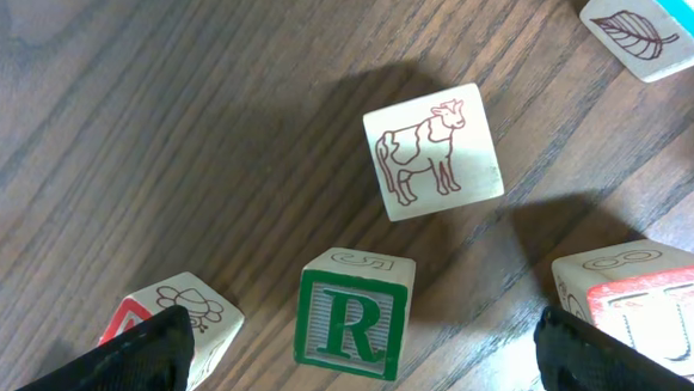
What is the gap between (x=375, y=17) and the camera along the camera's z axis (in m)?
0.129

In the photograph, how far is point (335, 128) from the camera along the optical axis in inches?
5.28

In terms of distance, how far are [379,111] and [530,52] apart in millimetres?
57

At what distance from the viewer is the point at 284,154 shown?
139mm

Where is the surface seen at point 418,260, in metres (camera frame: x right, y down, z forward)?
(0.024, 0.022, 0.130)

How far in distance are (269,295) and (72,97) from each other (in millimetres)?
114

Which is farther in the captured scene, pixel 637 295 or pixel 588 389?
pixel 637 295

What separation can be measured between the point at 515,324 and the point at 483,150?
0.064m

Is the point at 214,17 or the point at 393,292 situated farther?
the point at 214,17

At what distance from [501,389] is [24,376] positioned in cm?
19.6

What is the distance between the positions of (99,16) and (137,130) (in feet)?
0.159

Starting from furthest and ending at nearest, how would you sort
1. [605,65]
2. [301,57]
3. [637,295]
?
[301,57] > [605,65] > [637,295]

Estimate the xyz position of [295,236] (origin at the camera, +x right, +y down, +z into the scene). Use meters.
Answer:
(-0.018, 0.014, 0.140)

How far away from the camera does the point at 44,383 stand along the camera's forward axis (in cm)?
6.5

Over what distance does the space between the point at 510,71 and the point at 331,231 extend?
7.9 centimetres

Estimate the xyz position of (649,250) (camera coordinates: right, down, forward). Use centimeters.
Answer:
(8.3, 1.5, 10.3)

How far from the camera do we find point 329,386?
0.458 ft

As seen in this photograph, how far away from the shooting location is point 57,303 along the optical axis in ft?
0.544

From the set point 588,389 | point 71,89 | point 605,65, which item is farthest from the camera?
point 71,89

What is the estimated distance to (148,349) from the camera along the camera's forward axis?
8.3 centimetres

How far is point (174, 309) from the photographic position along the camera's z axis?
0.094 metres

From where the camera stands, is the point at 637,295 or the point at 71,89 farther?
the point at 71,89

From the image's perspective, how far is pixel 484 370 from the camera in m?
0.127
